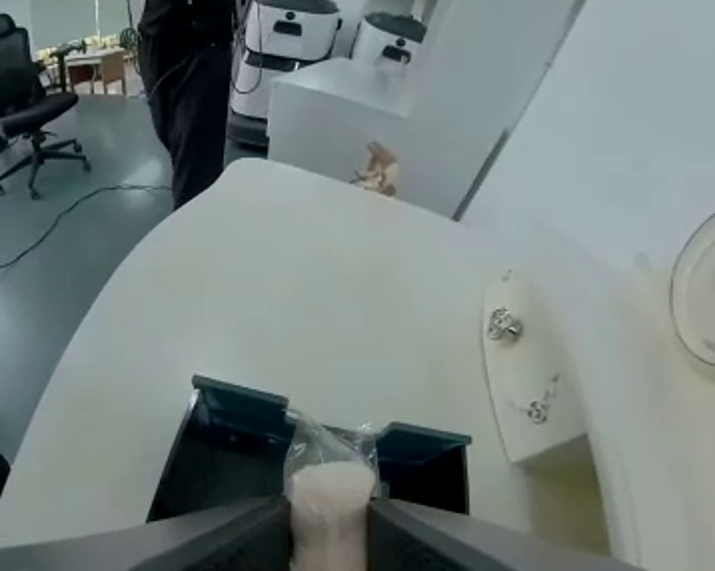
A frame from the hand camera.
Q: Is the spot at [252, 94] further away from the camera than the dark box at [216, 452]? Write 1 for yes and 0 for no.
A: 1
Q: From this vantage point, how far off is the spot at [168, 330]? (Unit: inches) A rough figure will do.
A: About 8 in.
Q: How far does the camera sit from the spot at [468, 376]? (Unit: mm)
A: About 236 mm.
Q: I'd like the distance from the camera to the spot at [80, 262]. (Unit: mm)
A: About 1037 mm.
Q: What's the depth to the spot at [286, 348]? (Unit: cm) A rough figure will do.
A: About 21 cm.
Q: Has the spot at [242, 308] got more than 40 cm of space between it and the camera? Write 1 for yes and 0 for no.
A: 0
